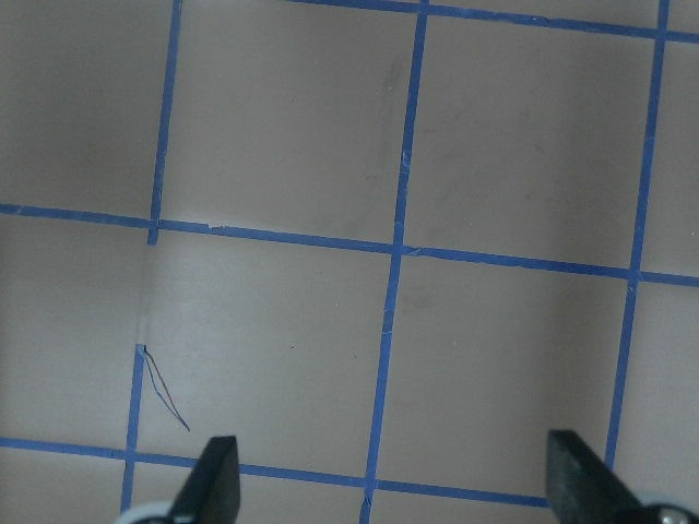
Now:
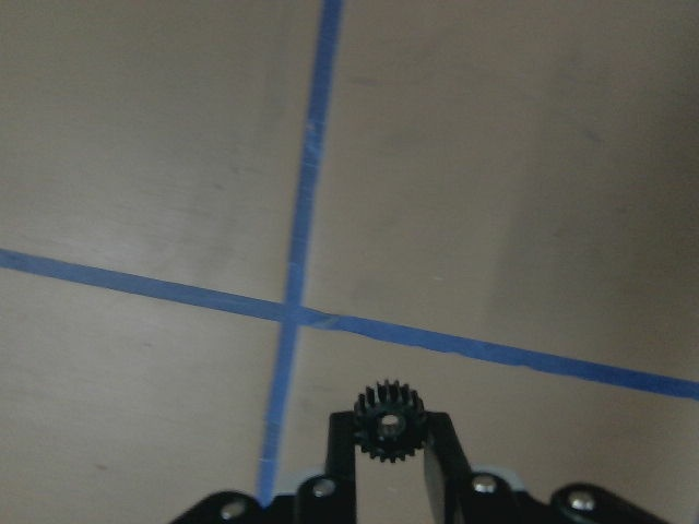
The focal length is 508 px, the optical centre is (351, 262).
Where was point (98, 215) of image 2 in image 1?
[296, 205]
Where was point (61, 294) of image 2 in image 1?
[275, 248]
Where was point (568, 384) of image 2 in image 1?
[542, 274]
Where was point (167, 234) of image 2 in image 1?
[332, 212]
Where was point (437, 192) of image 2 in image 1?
[466, 181]
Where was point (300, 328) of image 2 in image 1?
[401, 256]
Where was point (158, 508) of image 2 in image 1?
[327, 368]
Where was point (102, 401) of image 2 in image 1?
[296, 306]
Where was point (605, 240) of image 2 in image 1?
[550, 198]
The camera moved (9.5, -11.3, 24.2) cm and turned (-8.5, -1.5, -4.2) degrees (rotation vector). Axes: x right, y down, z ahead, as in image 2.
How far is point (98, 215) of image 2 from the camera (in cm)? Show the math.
Match in image 1: (296, 205)
Lens distortion: small
Without the rotation = (296, 205) rotated by (8.5, 1.5, 4.2) degrees = (315, 124)
Disparity in x = 315 - 98 = 217 px
Pixels from centre = 315 - 351 = -36 px
Depth = (focal length · move right - pixels from centre · move ahead) / disparity = (508 · 9.5 - (-36) · 24.2) / 217 = (4826 - (-871.2)) / 217 = 5697.2 / 217 = 26.3 cm
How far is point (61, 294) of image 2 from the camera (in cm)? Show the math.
Match in image 1: (275, 248)
Lens distortion: small
Without the rotation = (275, 248) rotated by (8.5, 1.5, 4.2) degrees = (291, 167)
Disparity in x = 291 - 61 = 230 px
Pixels from centre = 291 - 351 = -60 px
Depth = (focal length · move right - pixels from centre · move ahead) / disparity = (508 · 9.5 - (-60) · 24.2) / 230 = (4826 - (-1452)) / 230 = 6278 / 230 = 27.3 cm
